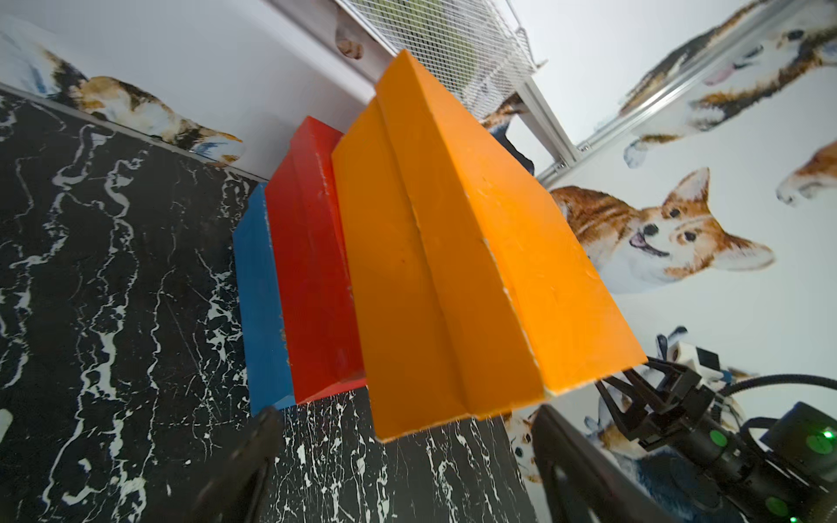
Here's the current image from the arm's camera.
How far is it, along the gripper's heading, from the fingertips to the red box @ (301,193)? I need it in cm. approximately 23.7 cm
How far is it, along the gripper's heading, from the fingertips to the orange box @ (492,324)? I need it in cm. approximately 4.9 cm
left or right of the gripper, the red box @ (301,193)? left
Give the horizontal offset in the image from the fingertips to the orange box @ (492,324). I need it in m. 0.040 m right
